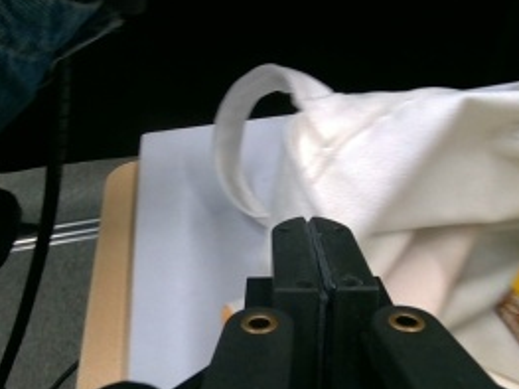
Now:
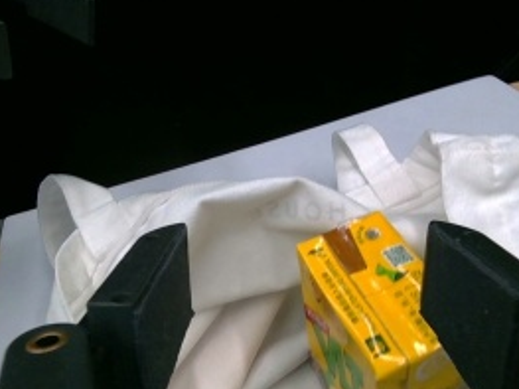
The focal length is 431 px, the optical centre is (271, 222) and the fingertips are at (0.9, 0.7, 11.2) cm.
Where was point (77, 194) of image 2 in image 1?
[299, 80]
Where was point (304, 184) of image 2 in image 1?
out of view
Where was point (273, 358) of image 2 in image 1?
[468, 294]
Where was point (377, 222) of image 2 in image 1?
out of view
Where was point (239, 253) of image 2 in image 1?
[460, 175]
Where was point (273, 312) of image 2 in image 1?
[469, 248]
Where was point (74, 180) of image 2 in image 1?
[291, 70]
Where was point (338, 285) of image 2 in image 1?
out of view
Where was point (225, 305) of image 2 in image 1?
[421, 230]
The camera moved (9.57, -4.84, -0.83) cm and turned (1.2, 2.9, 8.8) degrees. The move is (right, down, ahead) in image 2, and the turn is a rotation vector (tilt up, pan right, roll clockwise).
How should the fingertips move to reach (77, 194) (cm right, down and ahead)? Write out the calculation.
Same point in image 1: (299, 80)
Lens distortion: small
Corrected for the turn = (299, 80) rotated by (-1.2, -2.9, -8.8) degrees = (256, 89)
Disparity in x = 256 − 77 = 179 px
Pixels from centre = 256 − 271 = -15 px
Depth = (focal length × move right − pixels from centre × move ahead) ÷ disparity = (431 × 9.57 − (-15) × (-0.83)) ÷ 179 = (4124.67 − 12.45) ÷ 179 = 4112.22 ÷ 179 = 23.0 cm
Right of the camera = (x − centre x) × depth ÷ focal length = (77 − 271) × 23.0 ÷ 431 = -10.4 cm
Down from the camera = (y − centre y) × depth ÷ focal length = (194 − 222) × 23.0 ÷ 431 = -1.5 cm
From the fingertips = (right, down, depth) − fingertips = (-10.4, -1.5, 23.0) − (0.9, 0.7, 11.2) = (-11.3, -2.2, 11.8) cm
Between the fingers? no
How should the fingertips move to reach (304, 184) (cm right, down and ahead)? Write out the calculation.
Same point in image 1: out of view, so can't triangulate
Depth by eye ≈ 20.4 cm
Right of the camera = (x − centre x) × depth ÷ focal length = (304 − 271) × 20.4 ÷ 431 = 1.6 cm
Down from the camera = (y − centre y) × depth ÷ focal length = (184 − 222) × 20.4 ÷ 431 = -1.8 cm
From the fingertips = (right, down, depth) − fingertips = (1.6, -1.8, 20.4) − (0.9, 0.7, 11.2) = (0.7, -2.5, 9.2) cm
Between the fingers? no
